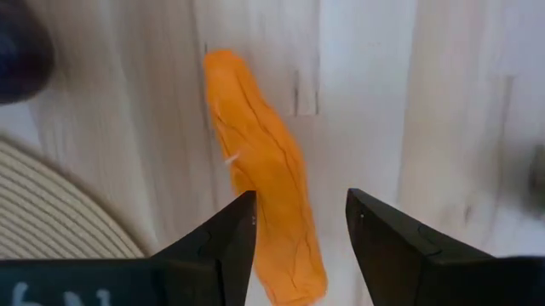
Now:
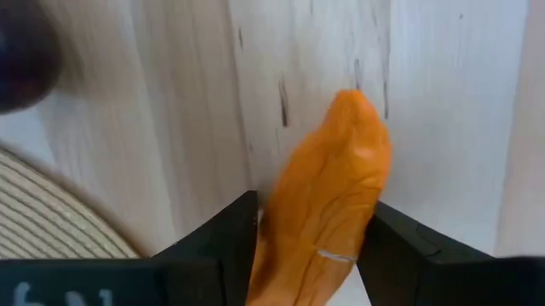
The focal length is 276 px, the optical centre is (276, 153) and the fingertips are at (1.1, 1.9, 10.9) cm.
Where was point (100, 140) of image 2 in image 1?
[85, 130]
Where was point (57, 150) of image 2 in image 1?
[45, 137]
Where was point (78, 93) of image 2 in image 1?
[63, 87]
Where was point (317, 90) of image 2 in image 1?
[267, 92]
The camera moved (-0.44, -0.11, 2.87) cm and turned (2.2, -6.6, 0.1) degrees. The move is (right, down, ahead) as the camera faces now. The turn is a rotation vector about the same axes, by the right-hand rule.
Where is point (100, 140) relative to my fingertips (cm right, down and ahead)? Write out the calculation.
Same point in image 1: (85, 130)
Lens distortion: small
Without the rotation = (85, 130) rotated by (-2.2, 6.6, -0.1) degrees = (129, 142)
Parallax in x = 129 - 100 = 29 px
Pixels from centre = 129 - 276 = -147 px
Depth = (focal length · move right - pixels from centre · move ahead) / parallax = (276 · (-0.44) - (-147) · 2.87) / 29 = (-121.44 - (-421.89)) / 29 = 300.45 / 29 = 10.4 cm
Right of the camera = (x - centre x) · depth / focal length = (100 - 276) · 10.4 / 276 = -6.6 cm
Down from the camera = (y - centre y) · depth / focal length = (140 - 153) · 10.4 / 276 = -0.5 cm
Offset = (right, down, depth) - fingertips = (-6.6, -0.5, 10.4) - (1.1, 1.9, 10.9) = (-7.7, -2.4, -0.5) cm
Between the fingers? no
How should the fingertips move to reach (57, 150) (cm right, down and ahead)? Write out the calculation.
Same point in image 1: (45, 137)
Lens distortion: small
Without the rotation = (45, 137) rotated by (-2.2, 6.6, -0.1) degrees = (95, 149)
Parallax in x = 95 - 57 = 38 px
Pixels from centre = 95 - 276 = -181 px
Depth = (focal length · move right - pixels from centre · move ahead) / parallax = (276 · (-0.44) - (-181) · 2.87) / 38 = (-121.44 - (-519.47)) / 38 = 398.03 / 38 = 10.5 cm
Right of the camera ≈ -8.5 cm
Down from the camera ≈ -0.1 cm
Offset = (right, down, depth) - fingertips = (-8.5, -0.1, 10.5) - (1.1, 1.9, 10.9) = (-9.6, -2.0, -0.4) cm
Between the fingers? no
